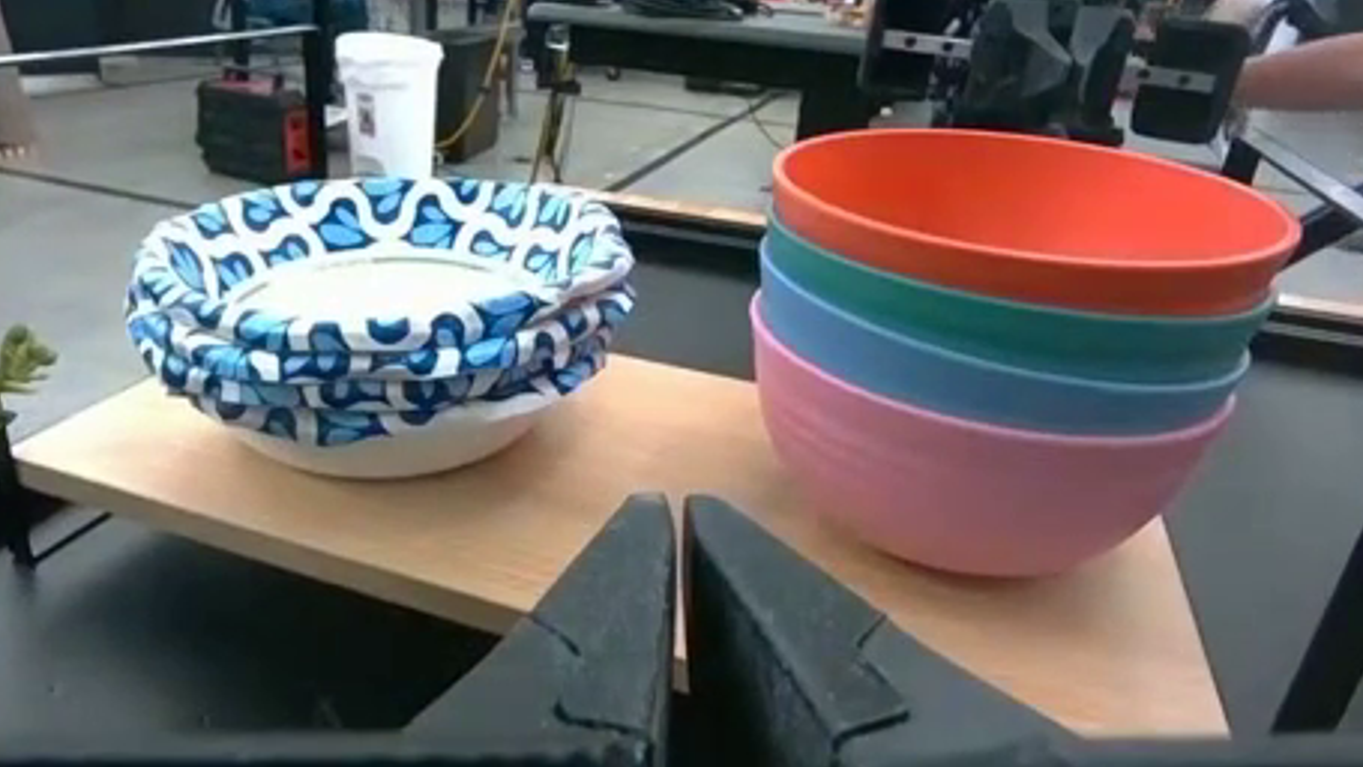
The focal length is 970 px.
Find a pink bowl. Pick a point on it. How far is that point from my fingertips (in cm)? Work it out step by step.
Where the fingertips would meet: pixel (679, 535), depth ≈ 11.0 cm
Pink bowl: pixel (990, 501), depth ≈ 26.7 cm
Ahead = object depth - fingertip depth = 26.7 - 11.0 = 15.7 cm
Right of the fingertips ≈ 10.0 cm
Down from the fingertips ≈ 1.8 cm
Total distance = sqrt(ahead^2 + right^2 + down^2) = sqrt(15.7^2 + 10.0^2 + 1.8^2) = 18.7 cm
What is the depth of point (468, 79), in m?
4.758
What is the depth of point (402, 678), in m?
0.324
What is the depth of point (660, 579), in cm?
8.1
